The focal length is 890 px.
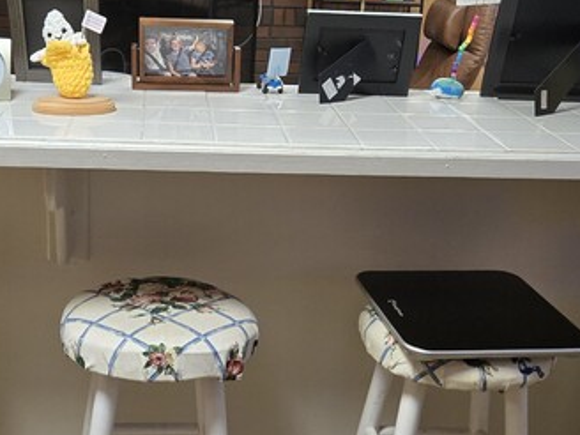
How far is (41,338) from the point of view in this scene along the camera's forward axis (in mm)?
1608

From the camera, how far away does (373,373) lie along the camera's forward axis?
156 centimetres

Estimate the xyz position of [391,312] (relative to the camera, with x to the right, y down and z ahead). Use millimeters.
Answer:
(156, 146, 1373)

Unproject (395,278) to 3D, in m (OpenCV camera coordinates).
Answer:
(0.18, 0.10, 1.50)

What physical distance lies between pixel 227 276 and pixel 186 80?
0.36 m

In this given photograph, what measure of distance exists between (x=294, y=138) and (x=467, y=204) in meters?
0.45

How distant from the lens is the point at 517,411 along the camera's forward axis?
137 centimetres

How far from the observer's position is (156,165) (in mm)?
1220

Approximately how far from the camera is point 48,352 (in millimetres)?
1617

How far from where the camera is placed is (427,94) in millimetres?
1674

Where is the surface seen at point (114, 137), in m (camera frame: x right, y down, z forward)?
(-0.25, -0.11, 1.25)

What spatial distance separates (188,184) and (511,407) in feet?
2.12

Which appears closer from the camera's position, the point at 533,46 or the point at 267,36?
the point at 533,46

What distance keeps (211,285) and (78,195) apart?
0.90 ft

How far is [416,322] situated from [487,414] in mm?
386

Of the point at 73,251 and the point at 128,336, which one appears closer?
the point at 128,336

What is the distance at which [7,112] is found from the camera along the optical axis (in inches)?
53.3

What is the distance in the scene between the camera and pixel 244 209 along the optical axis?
157cm

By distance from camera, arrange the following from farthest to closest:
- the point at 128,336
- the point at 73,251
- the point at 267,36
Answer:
the point at 267,36 → the point at 73,251 → the point at 128,336

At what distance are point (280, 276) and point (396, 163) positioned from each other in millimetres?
438

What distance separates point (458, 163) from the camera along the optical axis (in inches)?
50.2

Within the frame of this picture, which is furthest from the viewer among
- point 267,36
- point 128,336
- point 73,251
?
point 267,36
